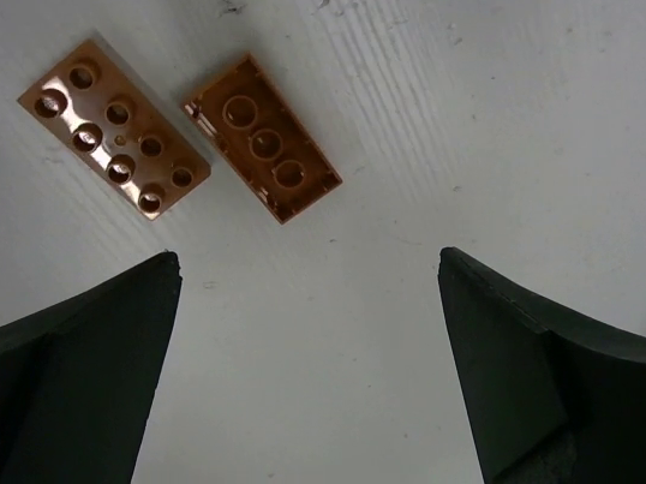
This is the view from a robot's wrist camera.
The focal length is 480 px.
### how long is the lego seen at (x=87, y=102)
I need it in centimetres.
around 6.2 centimeters

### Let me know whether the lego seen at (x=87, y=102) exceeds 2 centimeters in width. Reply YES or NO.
YES

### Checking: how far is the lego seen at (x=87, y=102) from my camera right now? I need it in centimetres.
around 16.3 centimeters

